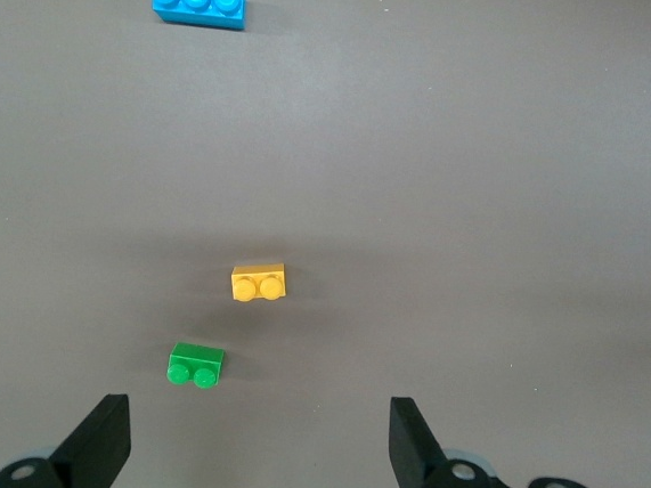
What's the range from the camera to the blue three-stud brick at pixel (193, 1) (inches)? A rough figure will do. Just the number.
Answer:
18
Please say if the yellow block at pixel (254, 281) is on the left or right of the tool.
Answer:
left
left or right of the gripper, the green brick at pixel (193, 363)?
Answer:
left
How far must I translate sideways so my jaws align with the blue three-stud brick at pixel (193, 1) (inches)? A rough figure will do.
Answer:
left by 3
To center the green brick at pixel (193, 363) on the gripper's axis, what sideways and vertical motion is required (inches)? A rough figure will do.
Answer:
left by 4, then down by 5
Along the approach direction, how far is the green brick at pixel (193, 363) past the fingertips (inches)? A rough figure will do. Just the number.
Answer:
14
